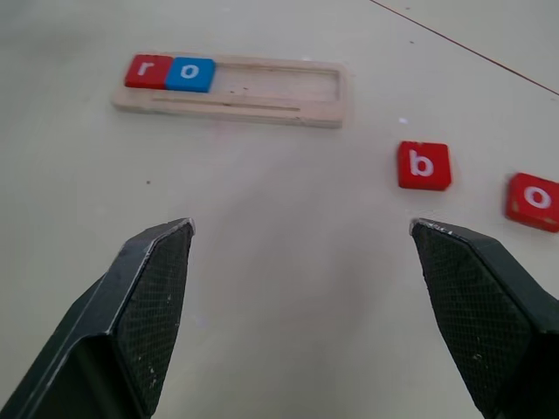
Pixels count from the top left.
Scanning the photo from its left edge to its right, does the centre come after or before the small blue block located at (190, 74)?
after
After a quarter turn to the left, which edge would the small blue block located at (190, 74) be closer to, the bottom or top?
bottom
